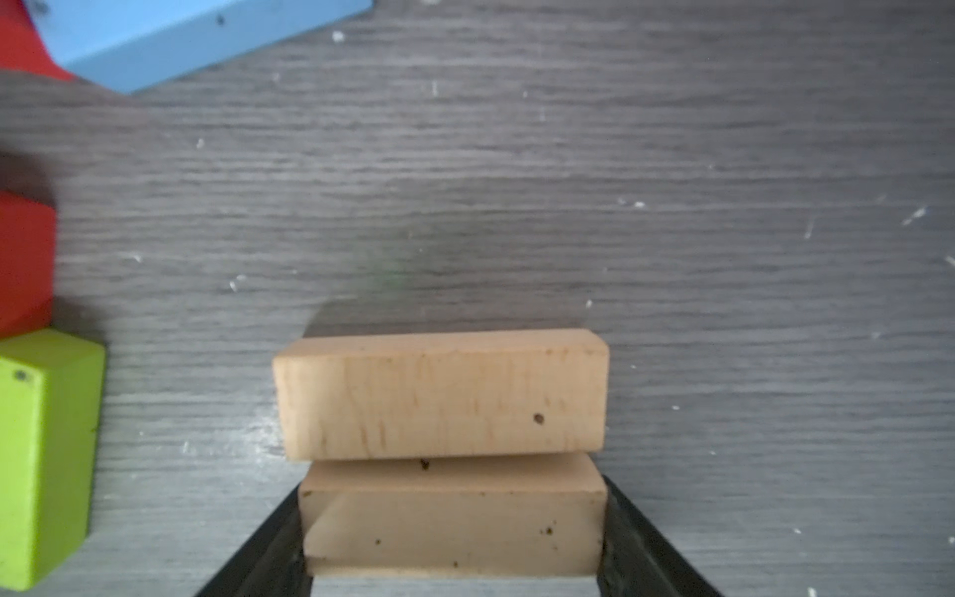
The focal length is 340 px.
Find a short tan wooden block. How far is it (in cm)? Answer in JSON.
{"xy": [495, 515], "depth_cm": 7.6}
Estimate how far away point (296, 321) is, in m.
0.087
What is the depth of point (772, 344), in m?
0.085
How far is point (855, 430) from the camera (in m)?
0.089
